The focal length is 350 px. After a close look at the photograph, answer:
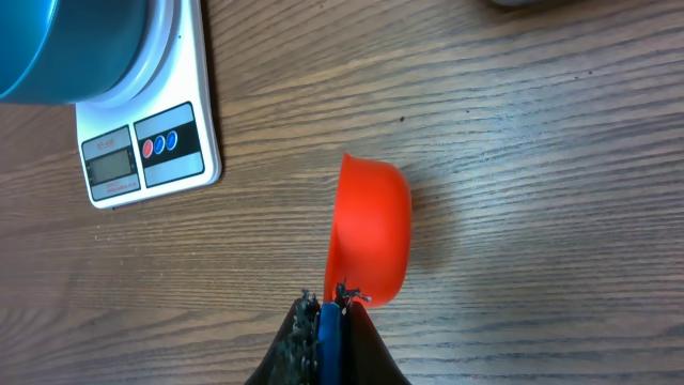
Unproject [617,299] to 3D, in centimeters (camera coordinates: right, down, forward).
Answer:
(13.4, 5.3, 16.6)

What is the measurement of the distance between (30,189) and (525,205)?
495 mm

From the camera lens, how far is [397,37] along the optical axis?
0.711ft

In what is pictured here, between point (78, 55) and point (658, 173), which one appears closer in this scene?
point (658, 173)

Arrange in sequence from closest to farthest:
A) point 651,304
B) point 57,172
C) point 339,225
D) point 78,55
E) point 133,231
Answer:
point 339,225 → point 651,304 → point 78,55 → point 133,231 → point 57,172

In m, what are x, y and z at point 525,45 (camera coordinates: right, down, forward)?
(0.101, -0.079, 0.186)

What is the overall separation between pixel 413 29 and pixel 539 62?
0.074 metres

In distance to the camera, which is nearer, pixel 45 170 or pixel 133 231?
pixel 133 231

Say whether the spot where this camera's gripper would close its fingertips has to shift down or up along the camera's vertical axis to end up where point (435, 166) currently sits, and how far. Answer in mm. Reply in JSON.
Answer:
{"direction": "up", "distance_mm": 49}

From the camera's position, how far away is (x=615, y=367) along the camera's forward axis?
166mm

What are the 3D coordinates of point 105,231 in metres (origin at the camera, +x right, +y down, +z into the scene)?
(-0.225, 0.039, 0.331)

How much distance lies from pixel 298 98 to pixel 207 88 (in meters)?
0.076

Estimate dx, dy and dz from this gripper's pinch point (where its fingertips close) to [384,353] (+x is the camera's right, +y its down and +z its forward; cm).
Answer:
(0.9, -0.5, -3.1)

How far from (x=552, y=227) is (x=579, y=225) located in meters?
0.012

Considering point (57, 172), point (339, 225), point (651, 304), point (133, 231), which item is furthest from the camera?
point (57, 172)

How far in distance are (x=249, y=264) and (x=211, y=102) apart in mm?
133

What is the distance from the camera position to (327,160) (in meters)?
0.234

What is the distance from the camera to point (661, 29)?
16.3cm

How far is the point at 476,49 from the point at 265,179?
16.1cm

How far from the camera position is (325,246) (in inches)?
9.17

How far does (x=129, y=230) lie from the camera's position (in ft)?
1.037

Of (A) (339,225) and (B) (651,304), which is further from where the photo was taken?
(B) (651,304)

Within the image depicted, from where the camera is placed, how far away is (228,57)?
0.897ft

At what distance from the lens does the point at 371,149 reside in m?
0.221

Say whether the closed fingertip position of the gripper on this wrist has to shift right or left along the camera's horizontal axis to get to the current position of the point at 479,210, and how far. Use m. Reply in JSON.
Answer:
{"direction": "right", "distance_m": 0.078}

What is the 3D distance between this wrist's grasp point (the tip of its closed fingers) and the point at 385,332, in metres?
0.133

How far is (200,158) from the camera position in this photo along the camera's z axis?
0.260 meters
